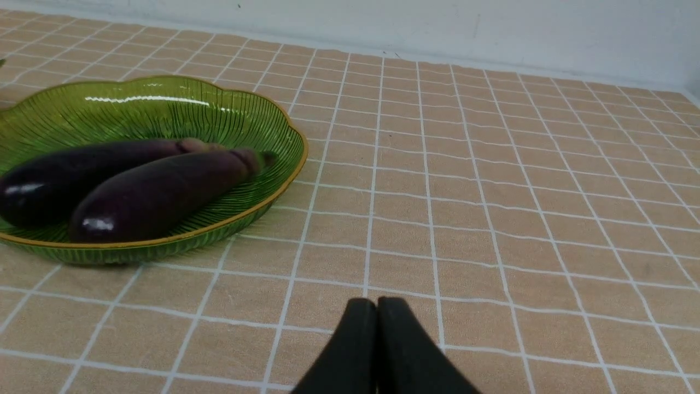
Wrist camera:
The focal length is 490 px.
Is it the case that point (560, 336) lies farther from the camera than point (316, 97)? Reply YES or NO.
NO
Is it the case that point (193, 241) lies farther from the camera than point (602, 274)? Reply YES or NO.
NO
Is it the case that point (296, 23) lies farther from the camera than point (217, 148)? Reply YES or NO.
YES
Point (639, 100) — depth?
The camera is 63.6 cm from point (639, 100).
Point (602, 274) and point (193, 241): distance?
Around 27.9 cm, point to point.
